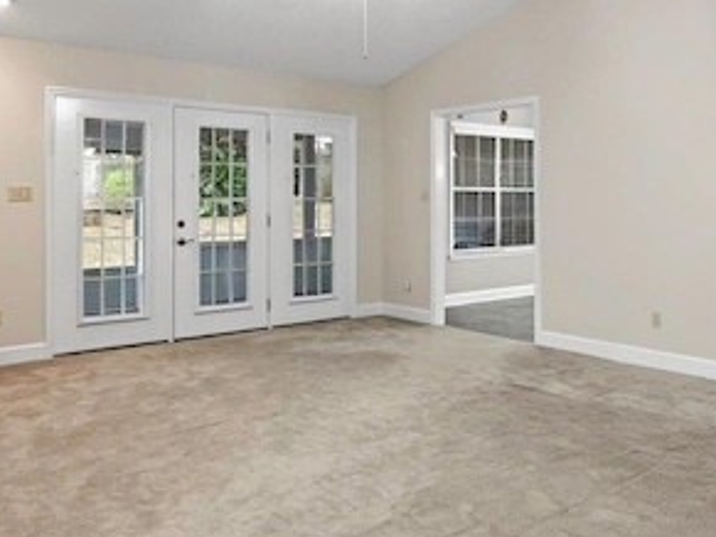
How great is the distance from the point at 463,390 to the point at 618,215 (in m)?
1.89

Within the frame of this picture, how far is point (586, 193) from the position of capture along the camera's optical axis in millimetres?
5455

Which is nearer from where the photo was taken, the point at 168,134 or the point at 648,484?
the point at 648,484

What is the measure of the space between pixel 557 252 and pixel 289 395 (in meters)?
2.55

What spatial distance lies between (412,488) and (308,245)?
425 centimetres

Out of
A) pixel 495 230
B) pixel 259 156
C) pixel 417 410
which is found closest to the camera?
pixel 417 410

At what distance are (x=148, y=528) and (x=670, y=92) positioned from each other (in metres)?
4.31

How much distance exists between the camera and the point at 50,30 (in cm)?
533

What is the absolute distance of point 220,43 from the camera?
19.2 feet

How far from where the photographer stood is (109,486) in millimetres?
3212

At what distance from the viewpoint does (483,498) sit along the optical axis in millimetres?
2969

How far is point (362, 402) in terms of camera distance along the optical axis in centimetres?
439

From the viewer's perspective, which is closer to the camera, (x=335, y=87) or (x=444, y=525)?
(x=444, y=525)

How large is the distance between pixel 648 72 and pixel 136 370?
434cm

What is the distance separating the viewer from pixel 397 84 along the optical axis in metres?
7.22

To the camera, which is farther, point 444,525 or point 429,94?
point 429,94

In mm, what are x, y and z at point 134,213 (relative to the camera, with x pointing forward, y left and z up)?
(6029, 1854, 490)

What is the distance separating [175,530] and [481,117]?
263 inches

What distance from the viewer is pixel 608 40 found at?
17.0 feet

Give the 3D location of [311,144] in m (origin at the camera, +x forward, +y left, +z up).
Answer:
(7.05, 0.45, 1.28)

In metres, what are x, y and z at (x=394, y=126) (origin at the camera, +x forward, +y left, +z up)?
(7.30, -0.41, 1.52)

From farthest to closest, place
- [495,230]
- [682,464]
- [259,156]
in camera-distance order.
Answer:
1. [495,230]
2. [259,156]
3. [682,464]

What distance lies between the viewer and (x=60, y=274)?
5.72 metres
